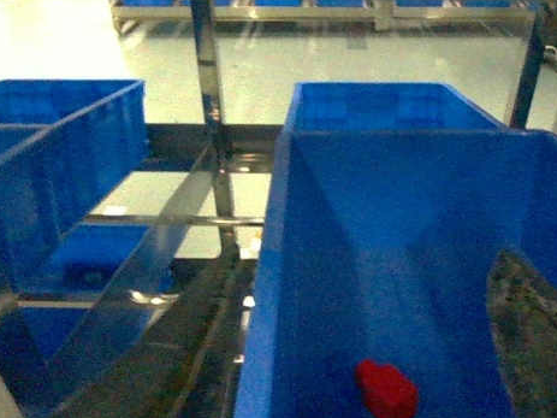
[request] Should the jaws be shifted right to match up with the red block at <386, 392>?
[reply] Yes.
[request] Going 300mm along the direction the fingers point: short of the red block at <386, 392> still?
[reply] No.
